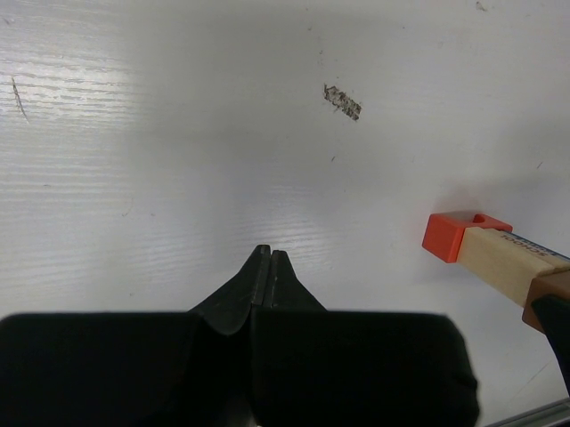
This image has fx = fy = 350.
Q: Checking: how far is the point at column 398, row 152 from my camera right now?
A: About 25.0 centimeters.
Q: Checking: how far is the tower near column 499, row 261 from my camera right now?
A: About 23.2 centimeters.
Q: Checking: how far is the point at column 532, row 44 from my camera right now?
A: About 25.4 centimeters.
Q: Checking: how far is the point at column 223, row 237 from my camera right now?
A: About 22.8 centimeters.
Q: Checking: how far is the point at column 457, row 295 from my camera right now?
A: About 33.1 centimeters.
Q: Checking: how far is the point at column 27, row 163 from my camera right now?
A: About 17.6 centimeters.
